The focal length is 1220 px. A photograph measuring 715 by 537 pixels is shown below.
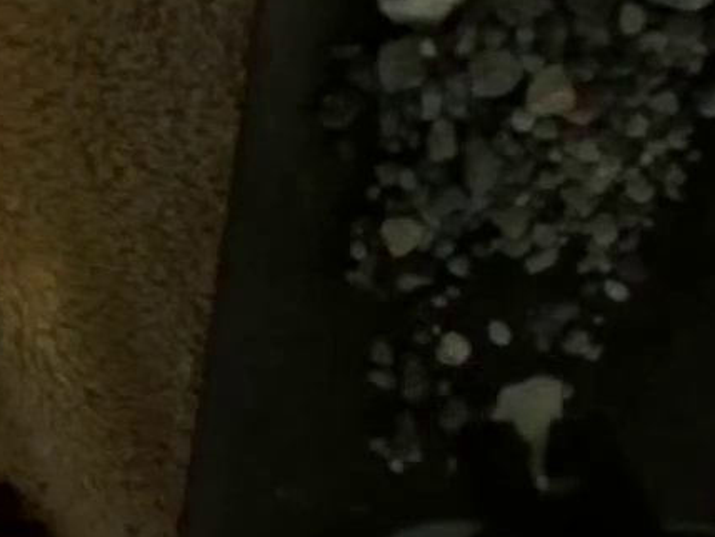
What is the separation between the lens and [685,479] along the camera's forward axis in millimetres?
241

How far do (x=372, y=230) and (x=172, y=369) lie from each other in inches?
2.00

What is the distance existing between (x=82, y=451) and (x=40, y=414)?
1.1cm

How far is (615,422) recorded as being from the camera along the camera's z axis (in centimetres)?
23.7

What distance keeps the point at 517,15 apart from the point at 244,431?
0.297 feet

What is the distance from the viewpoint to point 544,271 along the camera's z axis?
8.89 inches

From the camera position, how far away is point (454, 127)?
217 mm

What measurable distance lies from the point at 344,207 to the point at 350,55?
2.7 cm

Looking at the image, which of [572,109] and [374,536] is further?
[374,536]

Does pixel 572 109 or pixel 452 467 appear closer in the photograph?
pixel 572 109

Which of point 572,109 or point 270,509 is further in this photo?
point 270,509

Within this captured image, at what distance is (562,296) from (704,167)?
0.109 ft

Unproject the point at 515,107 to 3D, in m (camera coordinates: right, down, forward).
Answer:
(0.027, -0.027, 0.215)

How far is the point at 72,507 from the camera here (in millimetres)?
249

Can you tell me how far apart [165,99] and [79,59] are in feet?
0.056

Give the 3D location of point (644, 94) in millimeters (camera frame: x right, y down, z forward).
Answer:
(49, -29, 215)

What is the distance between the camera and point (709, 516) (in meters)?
0.246

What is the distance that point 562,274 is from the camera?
0.741 feet

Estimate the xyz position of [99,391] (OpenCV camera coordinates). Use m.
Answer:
(-0.051, 0.024, 0.239)

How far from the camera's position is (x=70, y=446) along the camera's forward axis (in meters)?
0.241

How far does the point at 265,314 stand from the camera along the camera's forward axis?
22.7cm
